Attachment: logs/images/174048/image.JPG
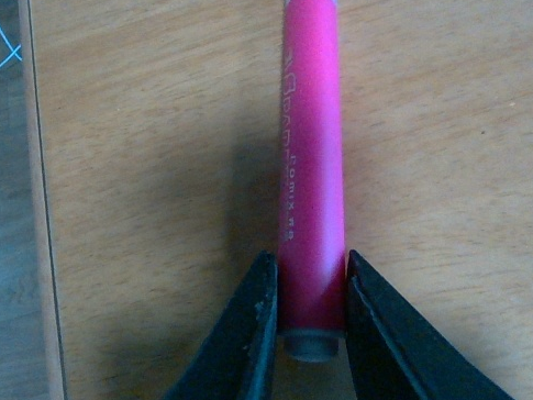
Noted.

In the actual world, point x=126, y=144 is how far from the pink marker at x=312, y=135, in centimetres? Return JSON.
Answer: {"result_cm": 5.7}
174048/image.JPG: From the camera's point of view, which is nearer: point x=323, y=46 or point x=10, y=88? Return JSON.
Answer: {"result": "point x=323, y=46"}
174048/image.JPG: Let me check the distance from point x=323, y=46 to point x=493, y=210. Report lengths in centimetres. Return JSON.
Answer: {"result_cm": 6.1}
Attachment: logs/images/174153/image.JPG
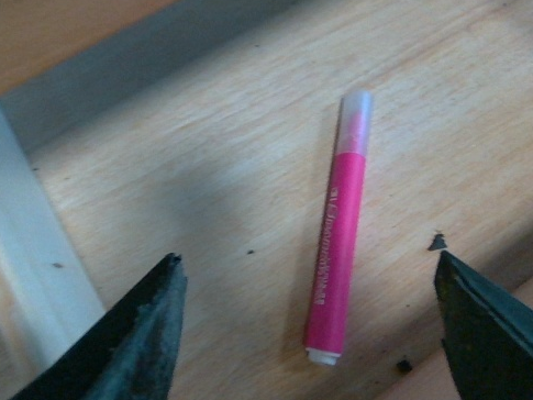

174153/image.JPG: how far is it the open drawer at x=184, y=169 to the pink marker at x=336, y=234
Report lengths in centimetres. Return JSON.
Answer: {"result_cm": 8.3}
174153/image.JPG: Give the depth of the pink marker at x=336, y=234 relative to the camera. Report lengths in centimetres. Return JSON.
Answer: {"result_cm": 20.6}
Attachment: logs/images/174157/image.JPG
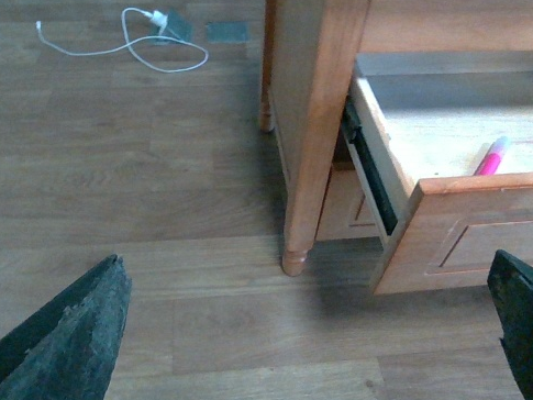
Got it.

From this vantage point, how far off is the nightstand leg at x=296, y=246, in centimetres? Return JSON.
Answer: {"result_cm": 64.7}
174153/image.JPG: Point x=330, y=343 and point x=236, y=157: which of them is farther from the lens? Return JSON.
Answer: {"result": "point x=236, y=157"}
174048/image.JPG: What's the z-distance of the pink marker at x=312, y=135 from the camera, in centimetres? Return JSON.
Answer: {"result_cm": 10.7}
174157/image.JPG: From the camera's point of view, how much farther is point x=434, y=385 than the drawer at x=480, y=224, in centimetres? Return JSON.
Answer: {"result_cm": 29.4}
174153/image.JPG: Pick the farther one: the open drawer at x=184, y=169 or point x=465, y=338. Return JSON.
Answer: {"result": "open drawer at x=184, y=169"}
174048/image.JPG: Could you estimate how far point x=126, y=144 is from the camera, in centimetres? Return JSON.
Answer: {"result_cm": 12.8}
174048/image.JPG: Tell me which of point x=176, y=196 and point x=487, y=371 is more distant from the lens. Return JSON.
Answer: {"result": "point x=176, y=196"}
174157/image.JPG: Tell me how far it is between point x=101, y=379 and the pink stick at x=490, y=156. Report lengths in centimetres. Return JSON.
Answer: {"result_cm": 46.9}
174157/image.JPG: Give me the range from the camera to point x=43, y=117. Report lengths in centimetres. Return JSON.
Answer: {"result_cm": 94.2}
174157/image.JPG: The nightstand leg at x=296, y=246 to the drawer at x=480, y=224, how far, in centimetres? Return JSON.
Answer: {"result_cm": 34.6}
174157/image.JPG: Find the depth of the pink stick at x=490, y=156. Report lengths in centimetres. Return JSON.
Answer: {"result_cm": 46.2}
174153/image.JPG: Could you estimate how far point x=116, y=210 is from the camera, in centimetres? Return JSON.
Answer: {"result_cm": 21.6}
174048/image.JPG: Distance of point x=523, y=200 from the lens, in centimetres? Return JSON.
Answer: {"result_cm": 11.1}
